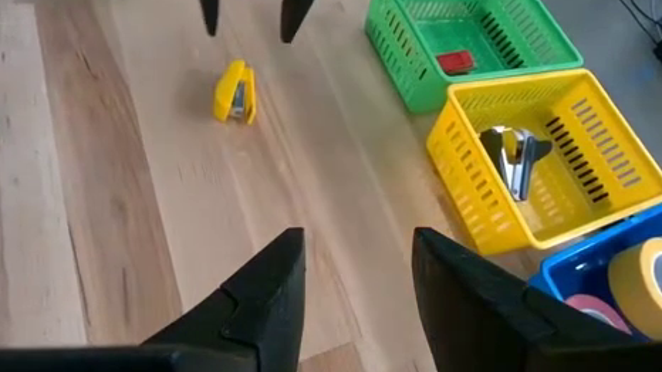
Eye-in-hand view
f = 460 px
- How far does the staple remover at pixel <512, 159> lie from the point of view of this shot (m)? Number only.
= 0.334
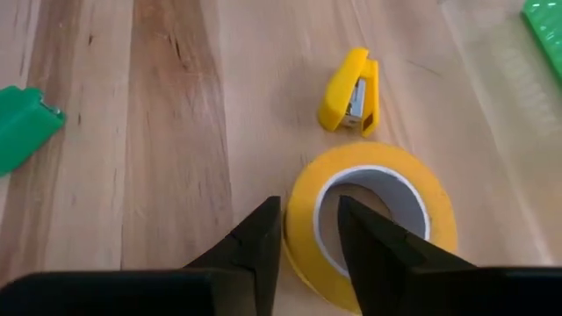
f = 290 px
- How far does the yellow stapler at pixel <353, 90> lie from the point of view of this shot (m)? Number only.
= 0.130
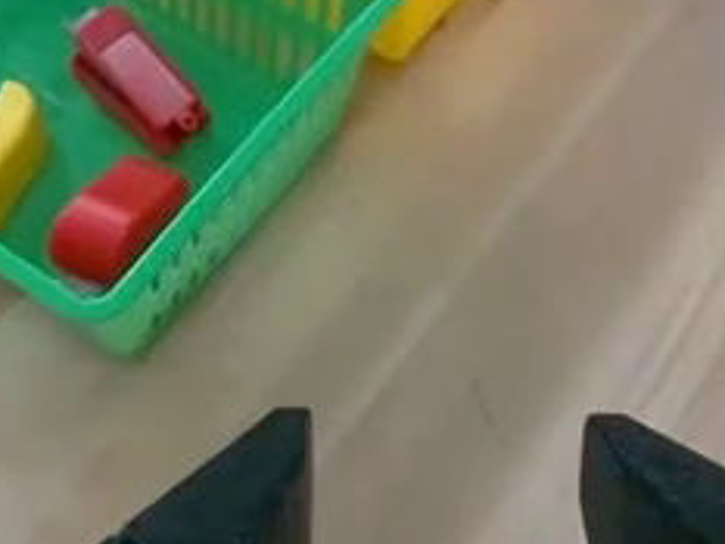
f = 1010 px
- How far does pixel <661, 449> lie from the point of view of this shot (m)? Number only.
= 0.093
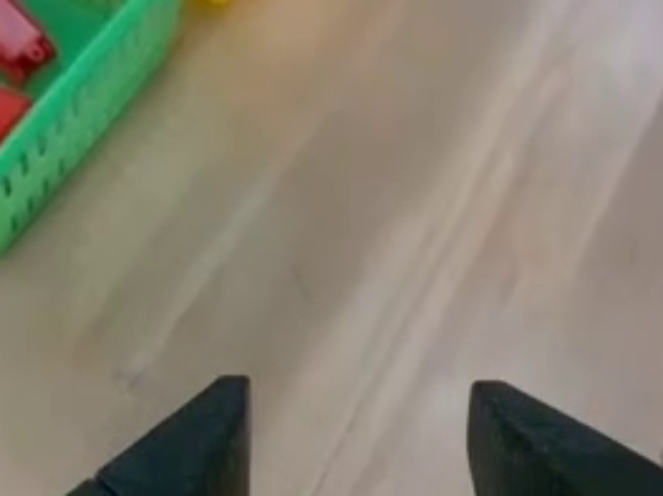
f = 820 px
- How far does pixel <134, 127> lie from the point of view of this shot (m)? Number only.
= 0.256
